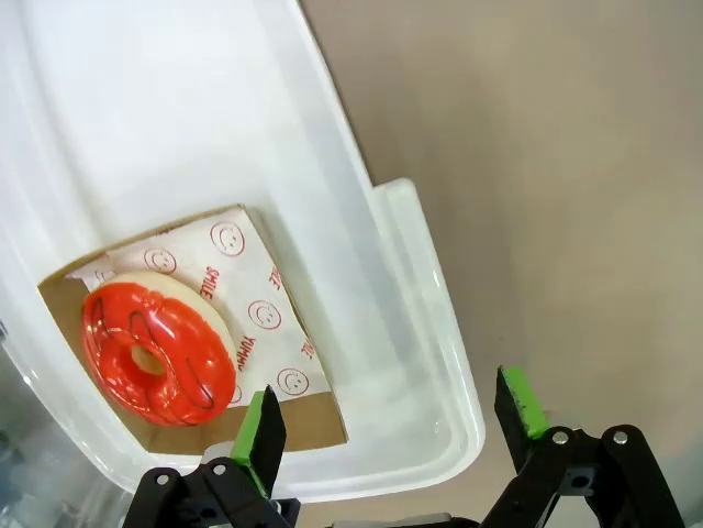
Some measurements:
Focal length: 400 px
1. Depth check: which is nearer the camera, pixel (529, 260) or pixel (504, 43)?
pixel (504, 43)
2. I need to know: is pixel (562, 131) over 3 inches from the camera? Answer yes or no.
yes
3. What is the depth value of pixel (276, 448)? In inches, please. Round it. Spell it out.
five inches
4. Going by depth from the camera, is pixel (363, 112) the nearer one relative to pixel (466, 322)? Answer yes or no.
yes
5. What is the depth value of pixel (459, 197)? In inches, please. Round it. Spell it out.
seven inches
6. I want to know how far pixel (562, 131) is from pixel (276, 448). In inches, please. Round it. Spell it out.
seven inches
